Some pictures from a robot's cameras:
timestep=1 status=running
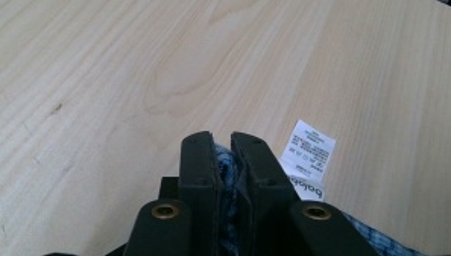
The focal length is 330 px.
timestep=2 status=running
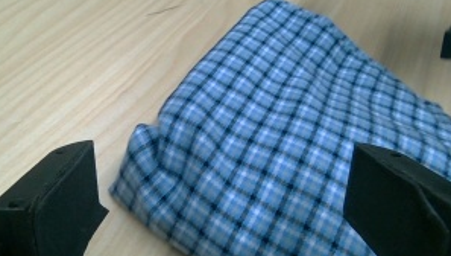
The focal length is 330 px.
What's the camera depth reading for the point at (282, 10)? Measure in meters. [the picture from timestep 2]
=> Approximately 0.210m
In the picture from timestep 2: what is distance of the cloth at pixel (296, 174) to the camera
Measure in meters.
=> Approximately 0.132m
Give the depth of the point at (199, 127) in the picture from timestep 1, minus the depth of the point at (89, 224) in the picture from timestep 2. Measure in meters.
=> 0.102m
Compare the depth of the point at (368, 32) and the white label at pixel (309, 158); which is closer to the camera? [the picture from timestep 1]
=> The white label at pixel (309, 158)
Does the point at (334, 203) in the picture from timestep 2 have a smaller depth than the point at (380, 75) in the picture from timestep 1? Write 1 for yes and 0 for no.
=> 1
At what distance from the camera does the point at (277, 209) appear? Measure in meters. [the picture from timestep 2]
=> Approximately 0.128m
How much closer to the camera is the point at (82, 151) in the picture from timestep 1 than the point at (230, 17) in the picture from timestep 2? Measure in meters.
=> 0.100m
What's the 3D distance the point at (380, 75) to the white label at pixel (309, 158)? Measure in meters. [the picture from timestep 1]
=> Approximately 0.094m
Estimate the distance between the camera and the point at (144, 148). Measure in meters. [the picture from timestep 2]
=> Approximately 0.132m
